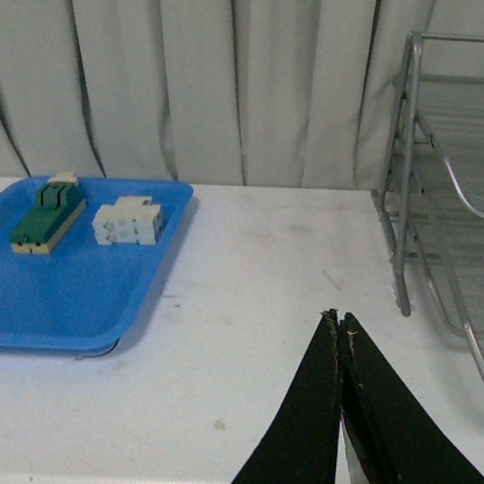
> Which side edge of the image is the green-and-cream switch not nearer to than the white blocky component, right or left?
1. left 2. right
2
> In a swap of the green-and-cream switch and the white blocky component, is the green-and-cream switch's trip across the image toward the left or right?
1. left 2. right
2
